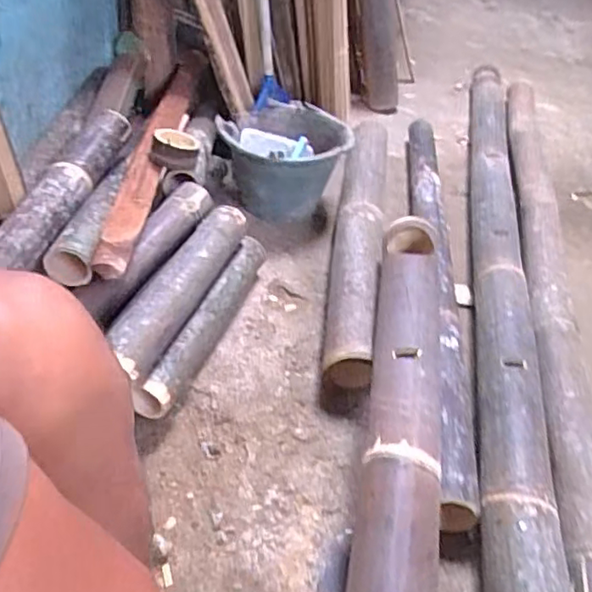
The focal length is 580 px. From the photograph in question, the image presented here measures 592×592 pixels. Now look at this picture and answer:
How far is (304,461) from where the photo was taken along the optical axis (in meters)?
0.766

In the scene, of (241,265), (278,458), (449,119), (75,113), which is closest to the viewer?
(278,458)

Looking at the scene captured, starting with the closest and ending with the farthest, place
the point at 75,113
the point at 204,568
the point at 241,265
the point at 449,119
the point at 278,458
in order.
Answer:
the point at 204,568, the point at 278,458, the point at 241,265, the point at 75,113, the point at 449,119

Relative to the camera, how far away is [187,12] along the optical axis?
1315mm

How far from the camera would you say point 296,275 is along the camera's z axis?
3.495 ft

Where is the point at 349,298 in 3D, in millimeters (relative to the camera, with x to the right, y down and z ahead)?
(83, 5, 905)

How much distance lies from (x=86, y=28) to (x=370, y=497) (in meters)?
1.082

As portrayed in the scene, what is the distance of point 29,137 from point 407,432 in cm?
86.0

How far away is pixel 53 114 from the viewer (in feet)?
3.569

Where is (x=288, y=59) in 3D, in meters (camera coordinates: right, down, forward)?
(-0.018, -0.583, 1.433)

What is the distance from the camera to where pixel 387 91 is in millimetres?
1576

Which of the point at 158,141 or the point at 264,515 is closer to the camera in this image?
the point at 264,515

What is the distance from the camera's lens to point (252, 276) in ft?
3.269

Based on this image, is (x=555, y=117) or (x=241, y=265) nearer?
(x=241, y=265)

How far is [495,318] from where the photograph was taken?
2.928 ft

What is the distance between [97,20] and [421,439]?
110.6cm

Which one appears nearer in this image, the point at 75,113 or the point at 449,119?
the point at 75,113

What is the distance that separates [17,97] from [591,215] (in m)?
1.209

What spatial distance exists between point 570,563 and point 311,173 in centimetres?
75.3

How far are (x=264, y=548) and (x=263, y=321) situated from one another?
1.261 feet

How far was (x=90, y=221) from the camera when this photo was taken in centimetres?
85.0

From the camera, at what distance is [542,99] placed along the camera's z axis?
174.3cm

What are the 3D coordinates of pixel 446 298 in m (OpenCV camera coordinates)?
(0.250, 0.005, 0.963)
